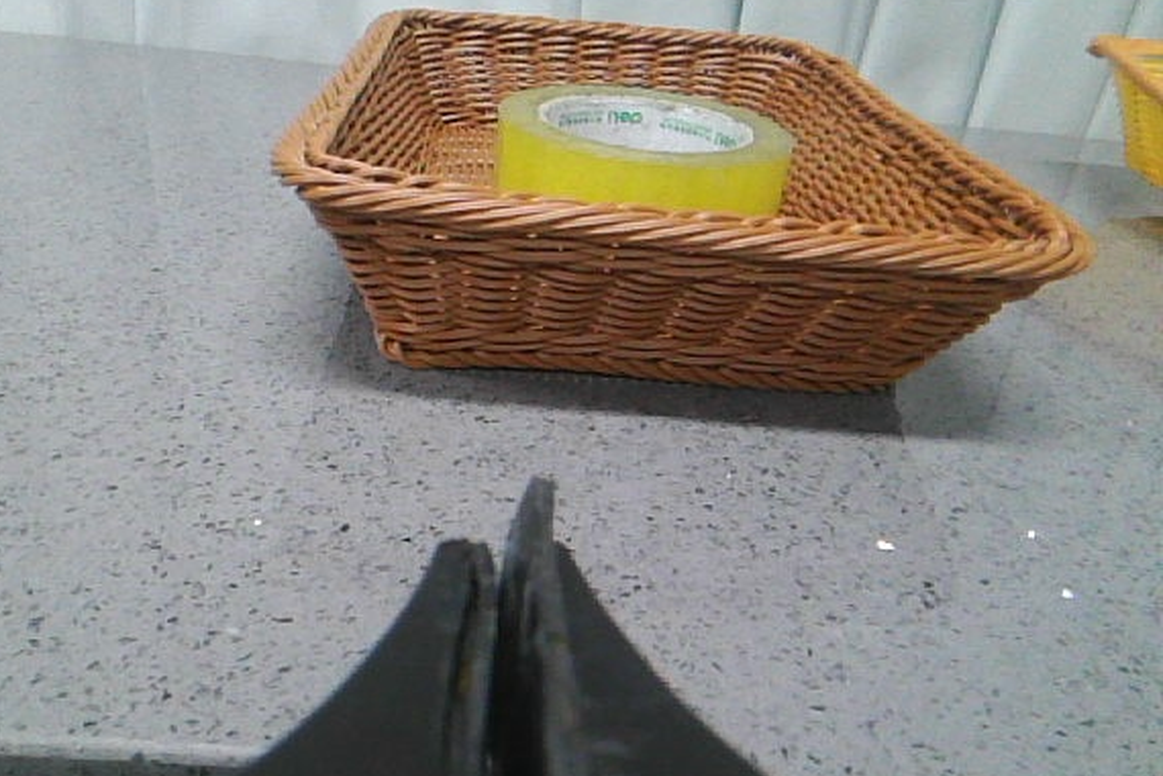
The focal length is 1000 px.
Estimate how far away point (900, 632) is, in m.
0.23
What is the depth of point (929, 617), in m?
0.23
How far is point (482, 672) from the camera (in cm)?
9.4
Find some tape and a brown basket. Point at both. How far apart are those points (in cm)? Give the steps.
Tape: at (594, 143), depth ≈ 34.2 cm
Brown basket: at (902, 237), depth ≈ 27.3 cm
Gap across the image ≈ 8.9 cm
Depth gap = 34.2 − 27.3 = 6.9 cm
Straight-line distance = √(gap across the image² + depth gap²) = √(8.9² + 6.9²) = 11.3 cm
